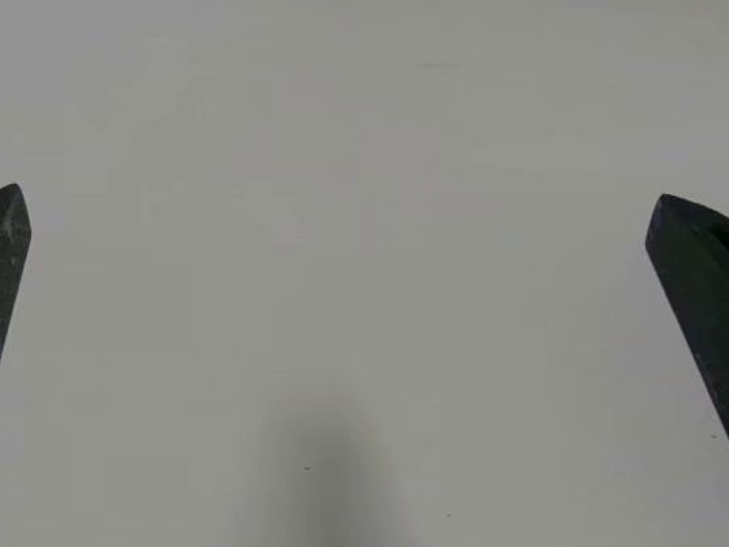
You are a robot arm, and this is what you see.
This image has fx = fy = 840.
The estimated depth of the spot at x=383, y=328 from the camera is 0.228 m.
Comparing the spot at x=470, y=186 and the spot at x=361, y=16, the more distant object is the spot at x=361, y=16.
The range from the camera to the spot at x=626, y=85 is 0.318 m.
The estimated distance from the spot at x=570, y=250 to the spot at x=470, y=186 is 0.037 m.
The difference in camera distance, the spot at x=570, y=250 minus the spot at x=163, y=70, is -0.045 m.
